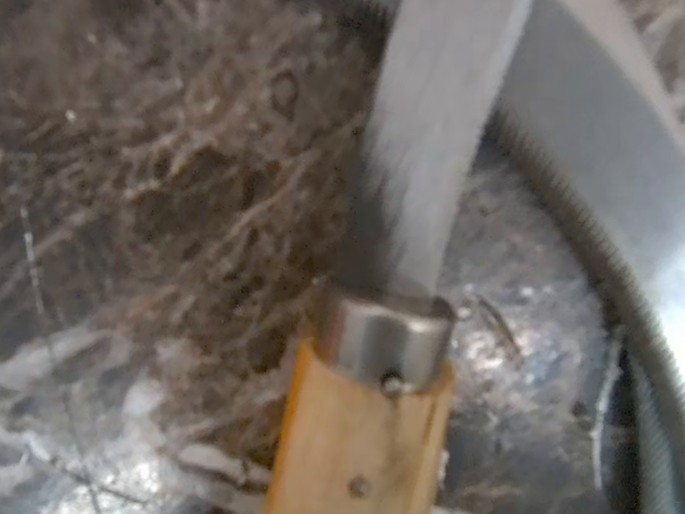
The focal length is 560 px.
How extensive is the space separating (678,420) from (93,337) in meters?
0.087

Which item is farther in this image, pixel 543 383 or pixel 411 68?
pixel 543 383

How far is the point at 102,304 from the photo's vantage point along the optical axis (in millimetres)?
79

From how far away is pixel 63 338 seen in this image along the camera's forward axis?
0.080 m

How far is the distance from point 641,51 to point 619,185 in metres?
0.016

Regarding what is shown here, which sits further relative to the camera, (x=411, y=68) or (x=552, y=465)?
(x=552, y=465)

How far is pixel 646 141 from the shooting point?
72mm

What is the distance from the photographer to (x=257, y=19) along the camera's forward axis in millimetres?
71

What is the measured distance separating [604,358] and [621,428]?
12 millimetres

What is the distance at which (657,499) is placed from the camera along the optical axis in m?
0.092

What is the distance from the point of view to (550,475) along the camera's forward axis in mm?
93

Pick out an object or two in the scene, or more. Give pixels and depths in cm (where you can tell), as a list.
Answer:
- wooden-handled sickle [345, 488]
- crossing blades [667, 262]: 7.6 cm

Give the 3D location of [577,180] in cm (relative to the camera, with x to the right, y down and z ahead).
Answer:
(3.0, -0.9, 7.4)

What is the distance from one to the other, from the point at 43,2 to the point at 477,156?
0.059 metres

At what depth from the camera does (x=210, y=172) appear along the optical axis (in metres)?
0.076

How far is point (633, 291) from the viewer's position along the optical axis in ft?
0.255

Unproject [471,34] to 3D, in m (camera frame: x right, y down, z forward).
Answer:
(0.015, -0.024, 0.068)
